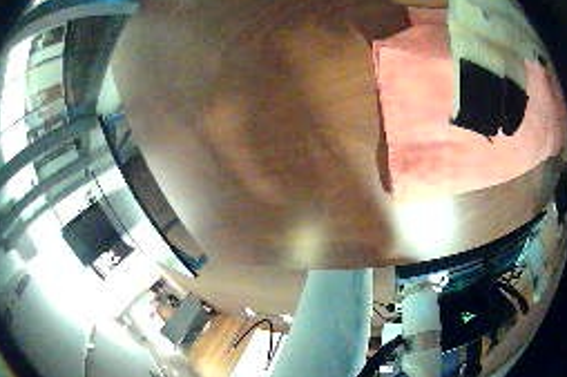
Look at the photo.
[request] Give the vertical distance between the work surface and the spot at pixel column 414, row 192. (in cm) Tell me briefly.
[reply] Its height is 2.3 cm.
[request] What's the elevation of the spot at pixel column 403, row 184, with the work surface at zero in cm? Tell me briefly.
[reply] It's 2.3 cm up.
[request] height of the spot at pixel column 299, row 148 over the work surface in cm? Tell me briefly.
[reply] It's 0.0 cm up.
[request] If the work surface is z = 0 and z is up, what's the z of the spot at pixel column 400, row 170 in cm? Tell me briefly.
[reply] It's 1.8 cm up.
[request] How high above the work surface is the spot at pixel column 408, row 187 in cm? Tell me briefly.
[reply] It's 2.4 cm up.
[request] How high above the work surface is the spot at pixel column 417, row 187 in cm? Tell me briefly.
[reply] It's 2.2 cm up.
